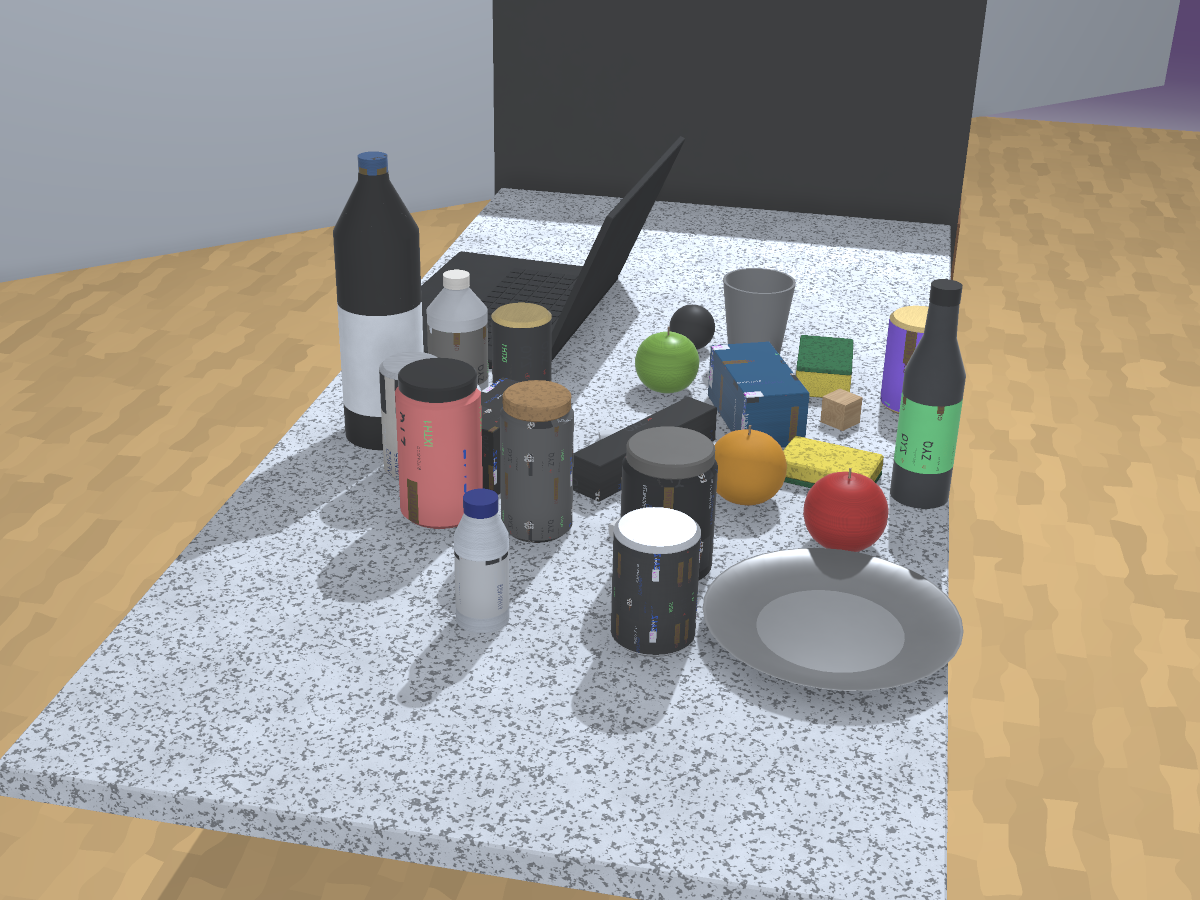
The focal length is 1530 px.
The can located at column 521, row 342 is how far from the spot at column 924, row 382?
Around 44 cm, point to point.
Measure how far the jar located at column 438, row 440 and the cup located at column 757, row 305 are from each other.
~52 cm
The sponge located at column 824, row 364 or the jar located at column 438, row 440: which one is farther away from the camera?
I'd go with the sponge.
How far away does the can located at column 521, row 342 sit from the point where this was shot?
The can located at column 521, row 342 sits about 166 cm away.
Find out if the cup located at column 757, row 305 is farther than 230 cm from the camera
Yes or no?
no
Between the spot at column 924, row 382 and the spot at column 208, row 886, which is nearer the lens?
The spot at column 924, row 382, by the look of it.
